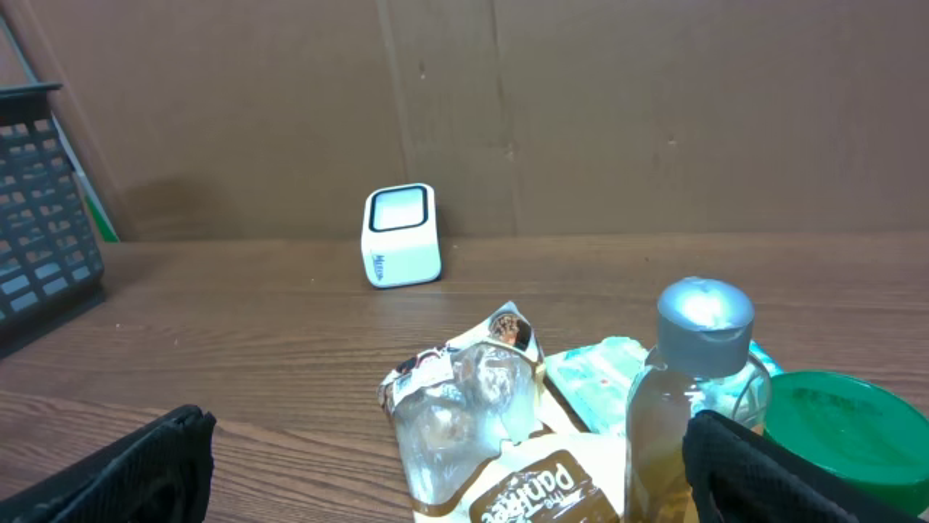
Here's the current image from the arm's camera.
the packet at <504, 465> vertical offset from gripper line, end-effector frame (centimetres; use signs: + is up) ... -15
lateral correction for the bottle ... right
the packet at <504, 465> horizontal side vs hand ... right
the packet at <504, 465> along-axis distance ahead of gripper (centimetres) ... 12
the bottle forward offset from the fingertips along the gripper's pointing direction (centimetres) ... 7
